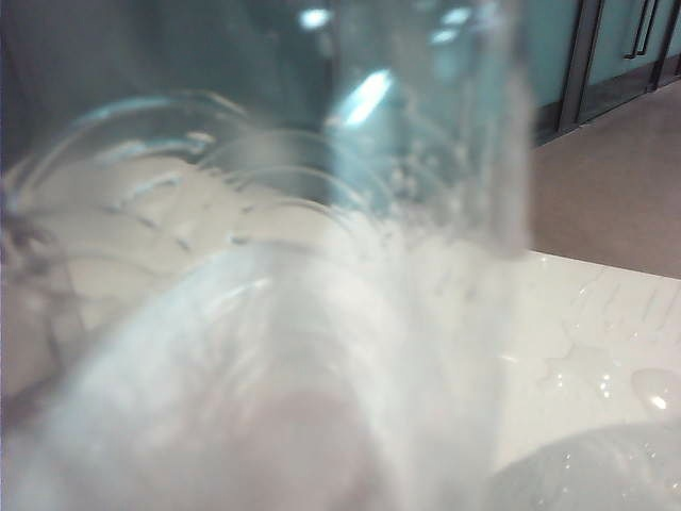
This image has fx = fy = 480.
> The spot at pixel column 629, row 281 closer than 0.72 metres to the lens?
yes
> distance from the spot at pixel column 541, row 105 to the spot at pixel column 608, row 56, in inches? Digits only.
37.0
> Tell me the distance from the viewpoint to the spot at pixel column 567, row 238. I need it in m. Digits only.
2.052
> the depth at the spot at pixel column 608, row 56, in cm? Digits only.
364.5
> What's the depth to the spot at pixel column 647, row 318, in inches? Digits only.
11.2
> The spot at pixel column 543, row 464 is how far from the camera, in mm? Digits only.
202
